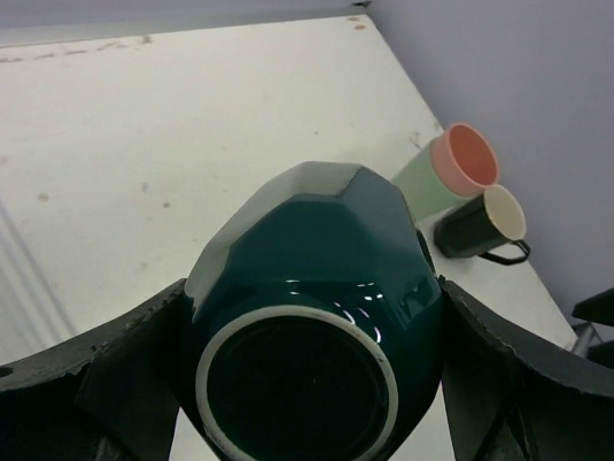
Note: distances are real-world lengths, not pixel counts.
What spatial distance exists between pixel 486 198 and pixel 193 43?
0.435 m

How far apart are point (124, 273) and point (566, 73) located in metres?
0.699

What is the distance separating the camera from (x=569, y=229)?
2.513 feet

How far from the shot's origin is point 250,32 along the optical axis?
64.7 centimetres

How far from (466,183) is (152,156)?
35.0 centimetres

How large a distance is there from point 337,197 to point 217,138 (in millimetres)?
432

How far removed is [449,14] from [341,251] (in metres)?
0.814

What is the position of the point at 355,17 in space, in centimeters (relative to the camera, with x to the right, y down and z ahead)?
(8.8, -38.3, 80.3)

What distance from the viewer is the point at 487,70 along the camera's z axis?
0.770 metres

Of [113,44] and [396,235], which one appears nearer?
[396,235]

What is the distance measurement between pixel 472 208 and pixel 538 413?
0.569 meters

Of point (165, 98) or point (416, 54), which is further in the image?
point (416, 54)

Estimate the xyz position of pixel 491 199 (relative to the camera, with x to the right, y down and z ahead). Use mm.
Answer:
(264, -44, 622)

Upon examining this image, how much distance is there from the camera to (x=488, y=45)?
753 mm

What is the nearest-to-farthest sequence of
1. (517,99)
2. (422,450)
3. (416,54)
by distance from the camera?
1. (422,450)
2. (517,99)
3. (416,54)

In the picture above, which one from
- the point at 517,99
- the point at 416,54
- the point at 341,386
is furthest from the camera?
the point at 416,54

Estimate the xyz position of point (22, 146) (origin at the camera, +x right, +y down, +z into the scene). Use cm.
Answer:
(-26.2, -7.7, 42.8)

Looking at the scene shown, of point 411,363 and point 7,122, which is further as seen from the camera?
point 7,122

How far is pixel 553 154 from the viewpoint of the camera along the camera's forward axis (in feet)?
2.428

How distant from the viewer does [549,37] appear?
26.87 inches

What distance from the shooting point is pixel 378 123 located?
0.712m

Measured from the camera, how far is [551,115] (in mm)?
720

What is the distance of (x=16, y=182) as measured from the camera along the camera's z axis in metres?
0.413
